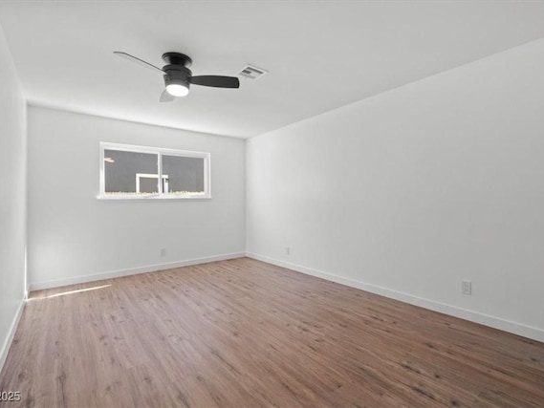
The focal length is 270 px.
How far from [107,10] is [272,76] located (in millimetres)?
1517

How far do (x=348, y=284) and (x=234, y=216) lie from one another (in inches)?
109

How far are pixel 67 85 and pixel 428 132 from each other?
13.1 ft

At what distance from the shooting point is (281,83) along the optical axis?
3.04 metres

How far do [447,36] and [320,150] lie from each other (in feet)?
7.07

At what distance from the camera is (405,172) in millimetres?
3159

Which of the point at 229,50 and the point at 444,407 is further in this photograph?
the point at 229,50

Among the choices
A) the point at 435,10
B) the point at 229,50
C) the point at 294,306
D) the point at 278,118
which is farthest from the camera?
the point at 278,118

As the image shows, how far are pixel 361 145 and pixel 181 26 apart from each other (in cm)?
251

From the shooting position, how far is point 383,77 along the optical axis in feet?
9.65

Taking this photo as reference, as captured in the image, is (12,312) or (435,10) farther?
(12,312)

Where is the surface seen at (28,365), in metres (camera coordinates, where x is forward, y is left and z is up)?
(2.00, 1.78, -1.18)

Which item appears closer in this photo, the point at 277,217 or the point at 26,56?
the point at 26,56

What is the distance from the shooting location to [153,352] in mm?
2170

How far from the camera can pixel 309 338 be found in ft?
7.71

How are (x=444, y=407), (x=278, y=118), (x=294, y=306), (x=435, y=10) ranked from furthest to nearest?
1. (x=278, y=118)
2. (x=294, y=306)
3. (x=435, y=10)
4. (x=444, y=407)

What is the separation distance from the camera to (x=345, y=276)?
3.84 metres

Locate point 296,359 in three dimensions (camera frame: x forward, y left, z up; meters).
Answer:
(2.04, -0.19, -1.17)

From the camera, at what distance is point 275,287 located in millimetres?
3760

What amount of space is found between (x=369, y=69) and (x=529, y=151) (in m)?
1.57

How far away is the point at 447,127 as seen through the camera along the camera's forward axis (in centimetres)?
279

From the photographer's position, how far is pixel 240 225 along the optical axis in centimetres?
574

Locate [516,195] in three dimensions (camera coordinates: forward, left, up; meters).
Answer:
(2.38, -2.14, 0.08)
